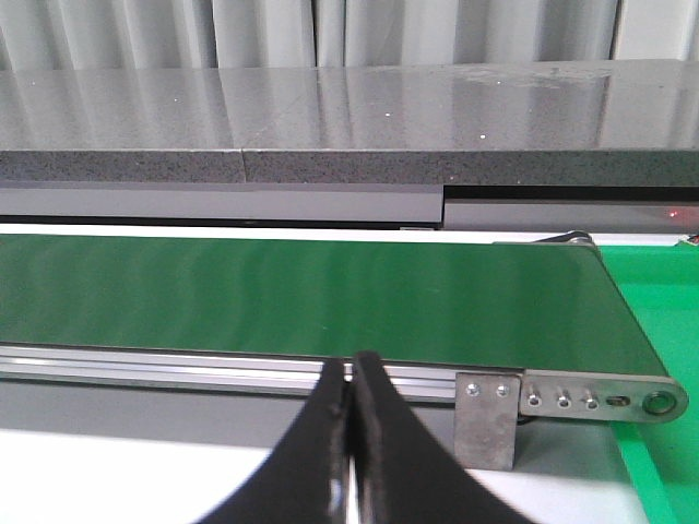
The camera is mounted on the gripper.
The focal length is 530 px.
Is the spot at pixel (298, 481) more remote from the camera than the green conveyor belt @ (296, 300)?
Answer:
no
What is the depth value of the spot at pixel (654, 407), in inches?
Answer:
10.9 inches
depth of the spot at pixel (111, 479)
Report lengths in inches.
Answer:
12.6 inches
